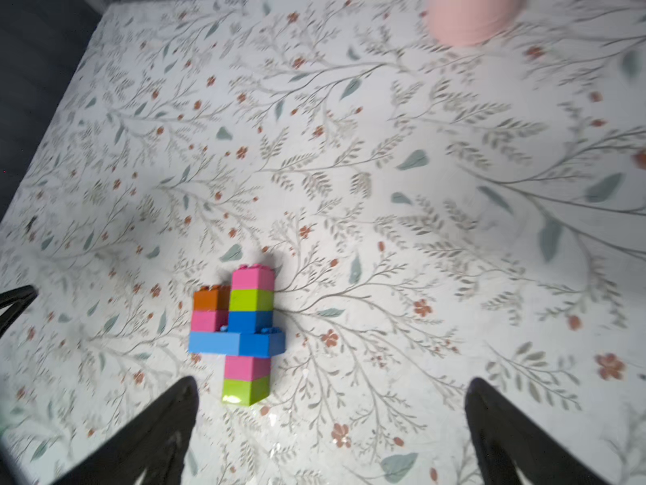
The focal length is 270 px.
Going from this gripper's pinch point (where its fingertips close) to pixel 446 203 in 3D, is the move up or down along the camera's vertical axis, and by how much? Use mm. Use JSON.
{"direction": "up", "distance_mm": 84}

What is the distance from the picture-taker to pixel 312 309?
277mm

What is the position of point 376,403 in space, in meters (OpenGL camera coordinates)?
(0.047, -0.131, -0.237)

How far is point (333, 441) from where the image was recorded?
0.244 metres

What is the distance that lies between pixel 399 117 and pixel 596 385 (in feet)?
0.873

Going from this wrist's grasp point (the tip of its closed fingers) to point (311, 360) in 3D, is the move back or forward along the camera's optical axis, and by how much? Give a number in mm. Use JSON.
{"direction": "forward", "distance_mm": 171}

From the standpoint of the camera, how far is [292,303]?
11.31 inches

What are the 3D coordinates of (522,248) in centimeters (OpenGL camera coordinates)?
(16.7, -0.4, -21.9)

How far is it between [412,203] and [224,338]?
222 mm

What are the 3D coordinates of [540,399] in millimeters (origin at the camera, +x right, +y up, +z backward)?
(162, -109, -196)

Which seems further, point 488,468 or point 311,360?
point 311,360

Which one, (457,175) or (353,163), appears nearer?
(457,175)

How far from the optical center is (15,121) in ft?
1.783

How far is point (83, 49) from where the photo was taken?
0.587 meters

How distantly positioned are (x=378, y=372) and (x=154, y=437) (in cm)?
19.9

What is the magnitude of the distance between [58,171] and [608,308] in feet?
2.558

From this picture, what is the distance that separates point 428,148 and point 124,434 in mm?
283

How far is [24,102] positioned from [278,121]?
1.868 feet

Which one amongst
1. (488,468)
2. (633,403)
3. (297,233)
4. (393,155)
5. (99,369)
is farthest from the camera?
(99,369)

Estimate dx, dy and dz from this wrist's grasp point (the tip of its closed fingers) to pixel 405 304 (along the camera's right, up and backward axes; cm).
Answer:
(7.0, -0.3, -14.9)

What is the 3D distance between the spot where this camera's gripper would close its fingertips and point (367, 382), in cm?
16.6

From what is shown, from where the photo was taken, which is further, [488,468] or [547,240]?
[547,240]

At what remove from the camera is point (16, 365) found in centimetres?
43.3

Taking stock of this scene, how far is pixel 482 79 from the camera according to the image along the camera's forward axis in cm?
25.9

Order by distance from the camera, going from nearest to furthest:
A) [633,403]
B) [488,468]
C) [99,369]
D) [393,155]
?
[488,468]
[633,403]
[393,155]
[99,369]

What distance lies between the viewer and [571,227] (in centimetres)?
20.9

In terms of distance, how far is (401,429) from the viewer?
226 millimetres
